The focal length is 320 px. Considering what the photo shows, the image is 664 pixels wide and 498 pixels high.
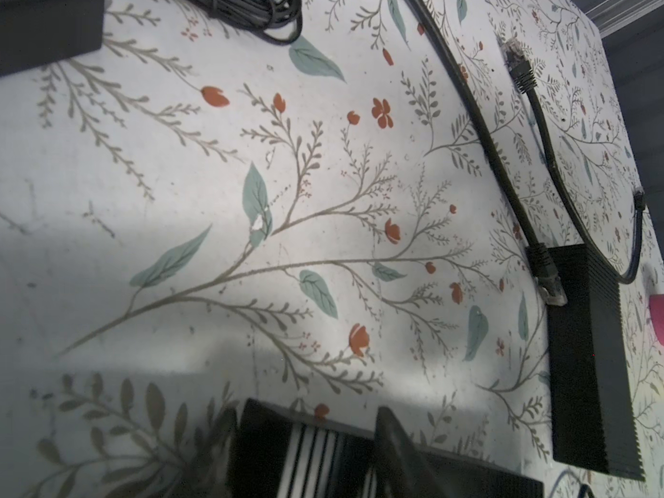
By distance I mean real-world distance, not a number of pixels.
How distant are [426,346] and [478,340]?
0.156 ft

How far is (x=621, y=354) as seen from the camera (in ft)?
0.84

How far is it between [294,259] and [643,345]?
463mm

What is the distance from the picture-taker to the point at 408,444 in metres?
0.08

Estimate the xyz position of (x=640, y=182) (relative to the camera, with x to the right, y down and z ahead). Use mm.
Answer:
(482, -99, 550)

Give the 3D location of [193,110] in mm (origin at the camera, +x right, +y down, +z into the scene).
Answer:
(-48, -45, 108)

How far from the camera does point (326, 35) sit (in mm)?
156

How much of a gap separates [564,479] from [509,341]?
0.10m

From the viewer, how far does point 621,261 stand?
0.40m

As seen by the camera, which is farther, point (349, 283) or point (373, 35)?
point (373, 35)

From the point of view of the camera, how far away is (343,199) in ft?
0.48

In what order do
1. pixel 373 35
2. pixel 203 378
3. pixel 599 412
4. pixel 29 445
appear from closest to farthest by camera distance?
1. pixel 29 445
2. pixel 203 378
3. pixel 373 35
4. pixel 599 412

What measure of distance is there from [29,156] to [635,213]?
653mm

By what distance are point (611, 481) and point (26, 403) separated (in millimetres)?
377

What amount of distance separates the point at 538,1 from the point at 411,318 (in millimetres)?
427

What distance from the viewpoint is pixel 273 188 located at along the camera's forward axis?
123mm

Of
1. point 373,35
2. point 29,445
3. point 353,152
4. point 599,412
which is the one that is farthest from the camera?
point 599,412

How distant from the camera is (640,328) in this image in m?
0.40

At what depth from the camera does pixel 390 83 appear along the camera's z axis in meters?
0.18

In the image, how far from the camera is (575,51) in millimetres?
453

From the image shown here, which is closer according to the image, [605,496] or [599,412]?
[599,412]

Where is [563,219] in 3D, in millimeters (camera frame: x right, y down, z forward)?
(210, -25, 314)

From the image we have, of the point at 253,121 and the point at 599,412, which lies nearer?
the point at 253,121
